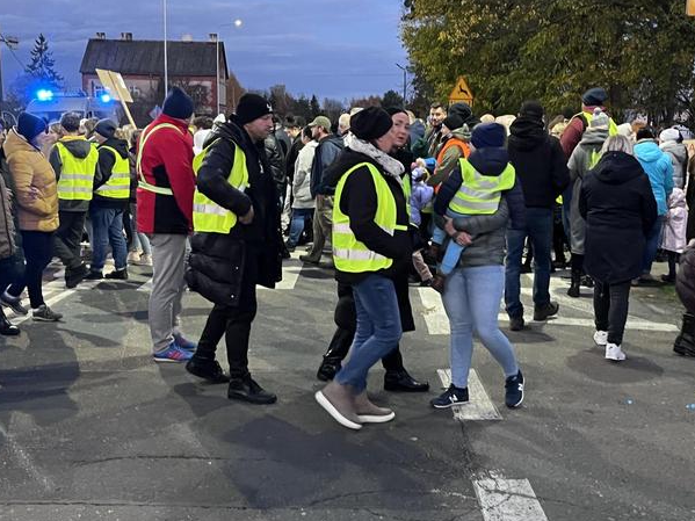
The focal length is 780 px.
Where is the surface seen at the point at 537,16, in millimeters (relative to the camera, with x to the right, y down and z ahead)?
(4599, -5888, 18965)

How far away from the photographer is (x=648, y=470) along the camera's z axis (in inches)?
162

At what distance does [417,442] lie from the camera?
447 cm

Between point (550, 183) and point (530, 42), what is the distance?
13.6 m

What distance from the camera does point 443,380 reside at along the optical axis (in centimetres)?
567

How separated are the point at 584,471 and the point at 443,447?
2.51 feet

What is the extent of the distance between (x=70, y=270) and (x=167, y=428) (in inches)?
178

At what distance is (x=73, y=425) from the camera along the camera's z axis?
4.64m

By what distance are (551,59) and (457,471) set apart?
1819cm

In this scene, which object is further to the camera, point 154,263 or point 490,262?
point 154,263

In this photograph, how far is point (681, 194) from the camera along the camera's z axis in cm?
974

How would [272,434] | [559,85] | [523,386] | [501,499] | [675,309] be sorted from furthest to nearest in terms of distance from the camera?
[559,85] > [675,309] > [523,386] > [272,434] > [501,499]

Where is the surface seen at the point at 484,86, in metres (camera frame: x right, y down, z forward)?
(4.64, -5.89, 26.57)

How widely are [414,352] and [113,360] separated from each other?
2.37 metres

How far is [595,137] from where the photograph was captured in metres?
8.45

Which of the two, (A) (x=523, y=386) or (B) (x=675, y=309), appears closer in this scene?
(A) (x=523, y=386)

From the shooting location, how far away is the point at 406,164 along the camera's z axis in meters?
5.66

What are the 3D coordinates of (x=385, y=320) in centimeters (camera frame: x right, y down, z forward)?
(22, 35, 453)

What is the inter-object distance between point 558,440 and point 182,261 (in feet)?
9.75

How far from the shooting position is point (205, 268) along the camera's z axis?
4997 millimetres

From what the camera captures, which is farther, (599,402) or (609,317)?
(609,317)

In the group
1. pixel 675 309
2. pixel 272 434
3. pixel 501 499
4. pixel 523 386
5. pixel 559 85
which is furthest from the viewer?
pixel 559 85

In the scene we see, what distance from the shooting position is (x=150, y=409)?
4.94 m
